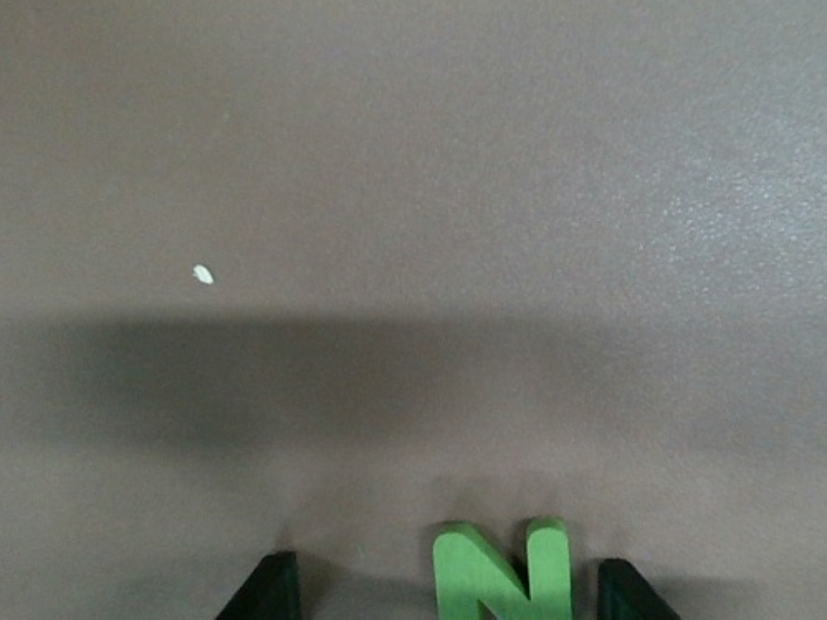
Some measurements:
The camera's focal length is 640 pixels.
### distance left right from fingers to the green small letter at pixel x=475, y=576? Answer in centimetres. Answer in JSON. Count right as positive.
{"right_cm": 0.6}

